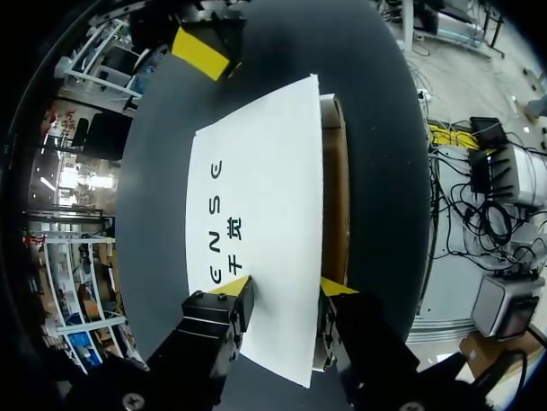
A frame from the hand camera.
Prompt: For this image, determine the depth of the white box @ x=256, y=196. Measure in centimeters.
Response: Looks like 11.9 cm.

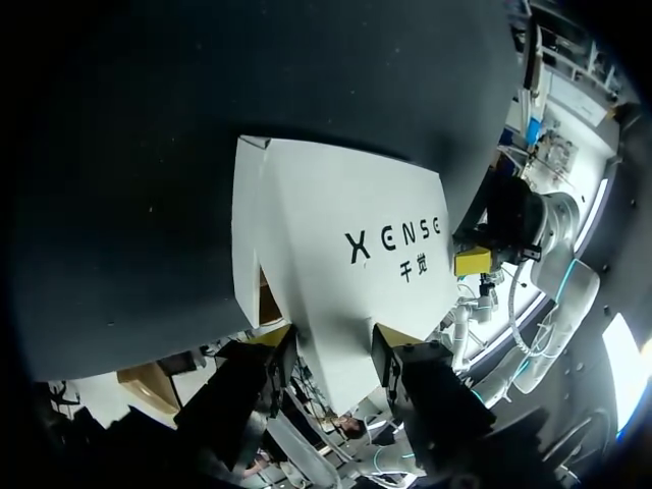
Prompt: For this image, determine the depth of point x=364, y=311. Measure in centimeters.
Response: Looks like 12.4 cm.

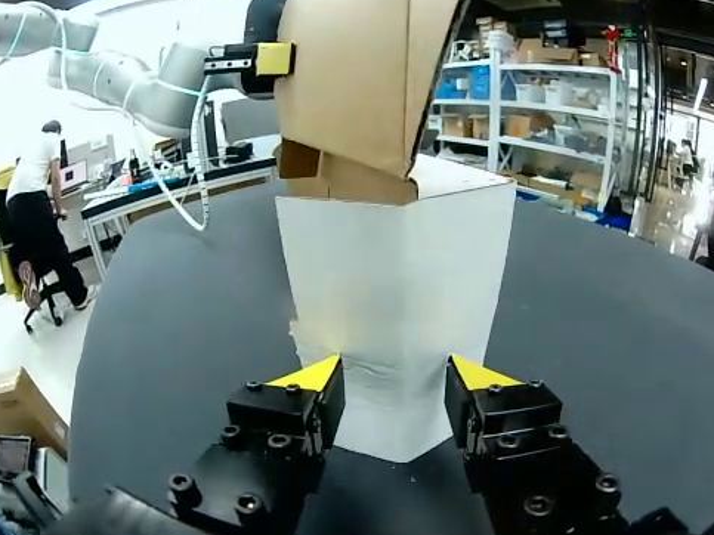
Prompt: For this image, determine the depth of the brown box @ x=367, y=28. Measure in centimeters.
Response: Looks like 7.5 cm.

